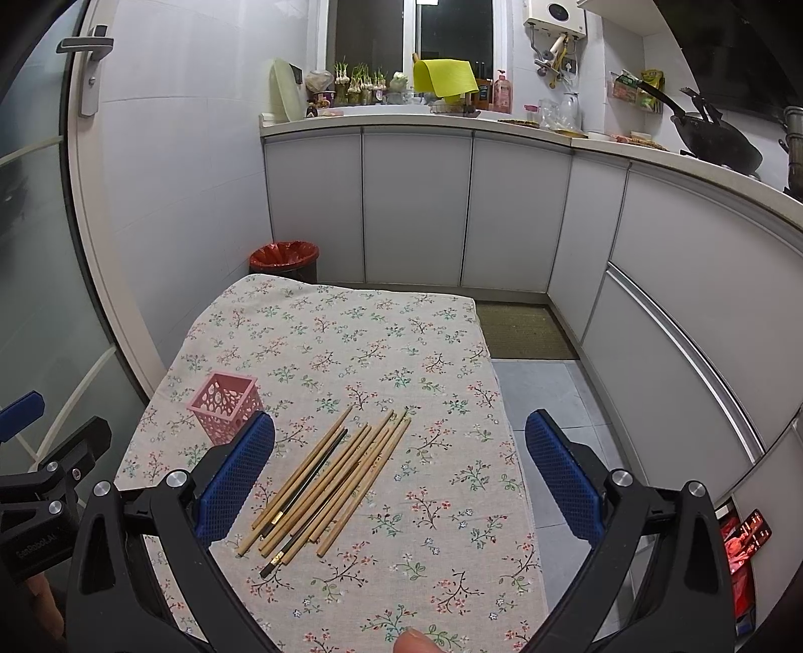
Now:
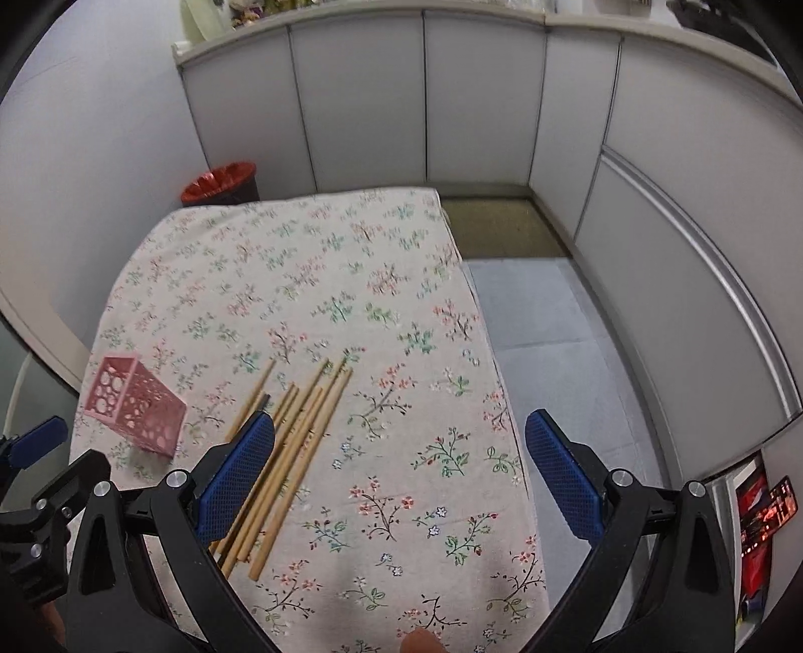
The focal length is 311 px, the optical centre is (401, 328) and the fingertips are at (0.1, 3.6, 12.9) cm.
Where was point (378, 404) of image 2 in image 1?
[429, 442]
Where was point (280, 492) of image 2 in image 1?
[352, 494]
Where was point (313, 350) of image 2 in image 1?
[382, 404]
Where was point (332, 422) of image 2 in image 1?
[395, 451]
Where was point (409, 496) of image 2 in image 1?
[447, 501]
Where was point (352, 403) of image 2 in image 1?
[410, 440]
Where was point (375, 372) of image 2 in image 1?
[427, 423]
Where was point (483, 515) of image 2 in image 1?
[497, 516]
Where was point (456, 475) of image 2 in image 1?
[480, 490]
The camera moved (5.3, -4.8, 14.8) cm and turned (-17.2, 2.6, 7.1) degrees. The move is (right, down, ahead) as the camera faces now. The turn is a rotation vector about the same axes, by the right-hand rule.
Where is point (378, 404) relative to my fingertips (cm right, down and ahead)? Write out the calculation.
Same point in image 1: (429, 442)
Lens distortion: too large to triangulate
Estimated depth ≈ 29.5 cm
Right of the camera ≈ -2.2 cm
Down from the camera ≈ 7.4 cm
Offset = (right, down, depth) − fingertips = (-2.2, 7.4, 29.5) − (0.1, 3.6, 12.9) = (-2.3, 3.8, 16.6) cm
If I closed now, would that point be between the fingertips? no
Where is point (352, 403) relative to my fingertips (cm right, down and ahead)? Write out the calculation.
Same point in image 1: (410, 440)
Lens distortion: too large to triangulate
Estimated depth ≈ 29.7 cm
Right of the camera ≈ -4.9 cm
Down from the camera ≈ 7.3 cm
Offset = (right, down, depth) − fingertips = (-4.9, 7.3, 29.7) − (0.1, 3.6, 12.9) = (-5.0, 3.7, 16.8) cm
If I closed now, would that point be between the fingertips? no
